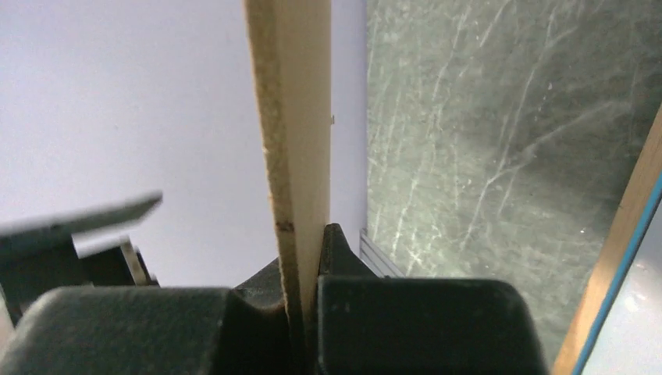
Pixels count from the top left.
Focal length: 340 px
(1) Estimate the camera's range to the spot at pixel [443, 299].
A) 2.1cm B) 3.2cm
Solution: B
(2) Quick one: the spot at pixel [368, 144] or the spot at pixel [571, 127], which is farther out from the camera?
A) the spot at pixel [368, 144] B) the spot at pixel [571, 127]
Solution: A
(3) Would the spot at pixel [83, 71] be farther from the viewpoint than the spot at pixel [542, 85]?
A) No B) Yes
Solution: B
